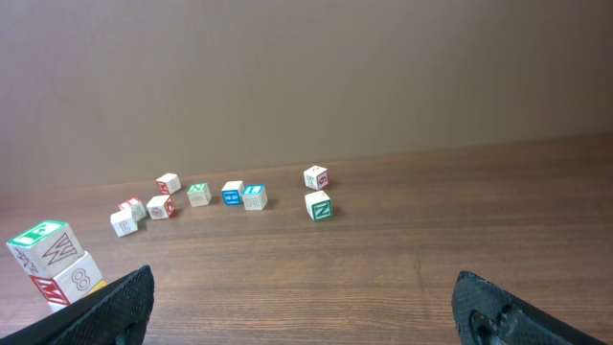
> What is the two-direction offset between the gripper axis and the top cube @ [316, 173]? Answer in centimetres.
1.9 centimeters right / 15.0 centimeters down.
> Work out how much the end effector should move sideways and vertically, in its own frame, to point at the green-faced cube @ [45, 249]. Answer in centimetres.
18.9 centimeters left / 7.4 centimeters down.
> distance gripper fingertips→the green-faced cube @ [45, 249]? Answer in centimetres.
About 22.9 centimeters.
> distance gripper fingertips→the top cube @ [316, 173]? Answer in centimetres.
About 43.2 centimeters.
